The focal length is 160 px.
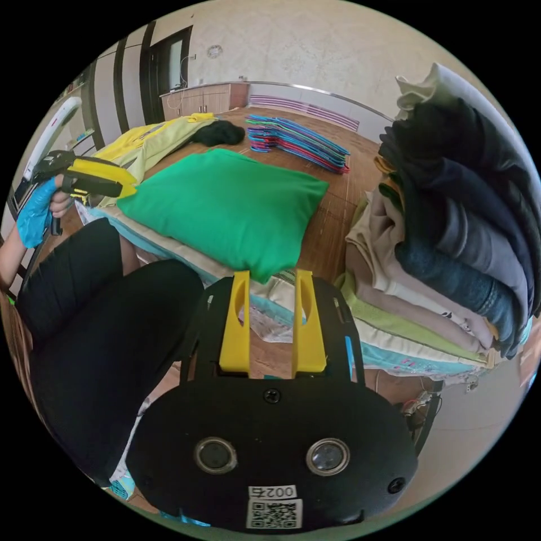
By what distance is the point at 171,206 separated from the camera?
0.27 metres

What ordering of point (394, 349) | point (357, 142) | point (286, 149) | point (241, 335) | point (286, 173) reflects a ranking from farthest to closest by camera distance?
point (357, 142) → point (286, 149) → point (286, 173) → point (394, 349) → point (241, 335)

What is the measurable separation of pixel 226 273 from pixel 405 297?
0.29 metres

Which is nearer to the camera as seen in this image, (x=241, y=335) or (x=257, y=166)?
(x=241, y=335)

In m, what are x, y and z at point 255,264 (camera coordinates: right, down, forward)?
(-0.027, -0.015, 0.242)

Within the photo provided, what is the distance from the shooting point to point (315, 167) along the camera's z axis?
1.689 feet

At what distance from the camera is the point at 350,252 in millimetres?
274

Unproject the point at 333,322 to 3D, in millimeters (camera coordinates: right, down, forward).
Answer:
(32, 25, 78)

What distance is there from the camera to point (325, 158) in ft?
1.52

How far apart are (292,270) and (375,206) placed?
22.0cm

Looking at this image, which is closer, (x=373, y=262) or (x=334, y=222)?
(x=373, y=262)

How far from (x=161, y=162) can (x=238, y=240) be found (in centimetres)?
55.3

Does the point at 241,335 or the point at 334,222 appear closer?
the point at 241,335

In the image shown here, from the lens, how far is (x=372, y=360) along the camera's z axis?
30.2cm

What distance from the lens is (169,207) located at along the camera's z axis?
26.3cm

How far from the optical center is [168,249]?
252 millimetres

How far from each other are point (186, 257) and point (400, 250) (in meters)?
0.30

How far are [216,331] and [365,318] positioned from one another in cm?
25.9

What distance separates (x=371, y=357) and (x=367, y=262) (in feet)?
0.75

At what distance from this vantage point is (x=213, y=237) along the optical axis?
244 millimetres

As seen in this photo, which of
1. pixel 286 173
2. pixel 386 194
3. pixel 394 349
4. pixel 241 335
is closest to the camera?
pixel 241 335

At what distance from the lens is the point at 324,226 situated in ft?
1.16

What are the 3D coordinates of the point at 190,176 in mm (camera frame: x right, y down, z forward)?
(-204, -242, 319)
